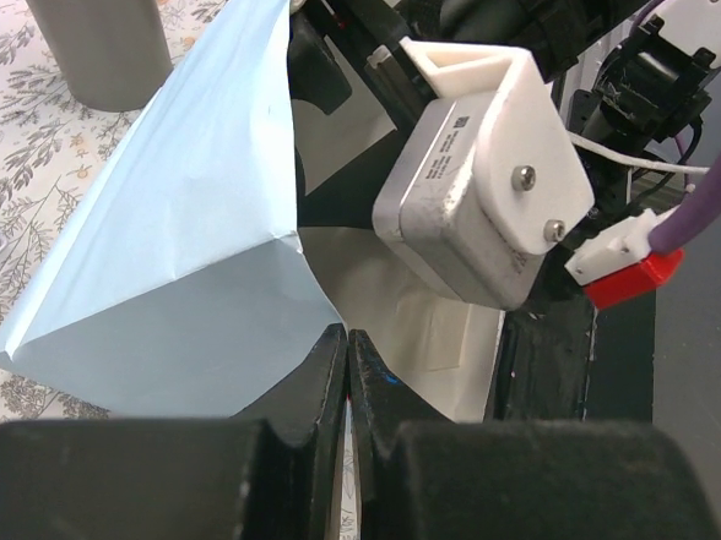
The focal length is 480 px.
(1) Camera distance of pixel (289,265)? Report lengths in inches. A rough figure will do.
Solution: about 5 in
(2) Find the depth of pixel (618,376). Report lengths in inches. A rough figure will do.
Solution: about 16 in
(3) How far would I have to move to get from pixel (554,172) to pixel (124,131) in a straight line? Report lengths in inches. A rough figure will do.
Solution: about 18 in
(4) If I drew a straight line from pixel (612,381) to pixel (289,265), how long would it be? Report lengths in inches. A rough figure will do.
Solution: about 14 in
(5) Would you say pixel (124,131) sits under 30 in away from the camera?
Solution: yes
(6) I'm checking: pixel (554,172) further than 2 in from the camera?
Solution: yes
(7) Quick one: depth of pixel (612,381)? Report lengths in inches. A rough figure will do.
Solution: about 16 in
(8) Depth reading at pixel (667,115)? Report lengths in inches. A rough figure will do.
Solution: about 16 in
